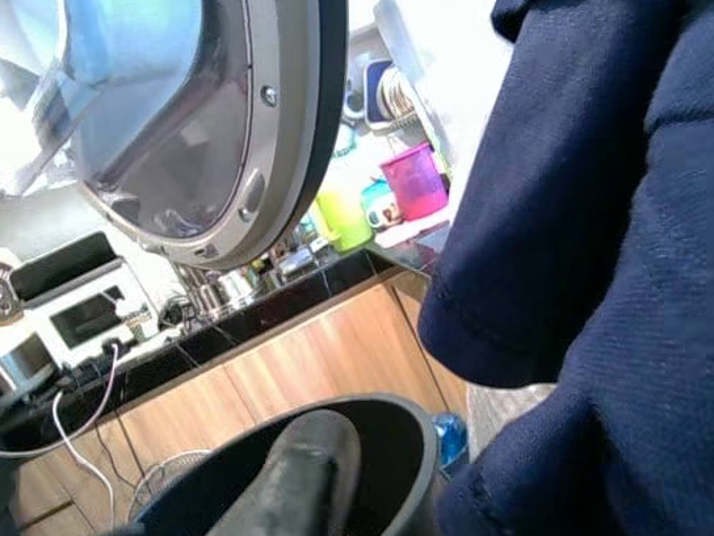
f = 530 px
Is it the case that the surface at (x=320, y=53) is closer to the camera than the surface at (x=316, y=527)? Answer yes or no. no
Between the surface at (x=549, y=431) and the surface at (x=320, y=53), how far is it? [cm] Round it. ~20 centimetres
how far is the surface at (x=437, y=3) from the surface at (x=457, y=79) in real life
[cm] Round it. ~3 centimetres
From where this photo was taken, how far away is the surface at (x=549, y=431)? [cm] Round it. ~7 centimetres
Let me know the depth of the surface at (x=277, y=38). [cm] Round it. ~23 centimetres
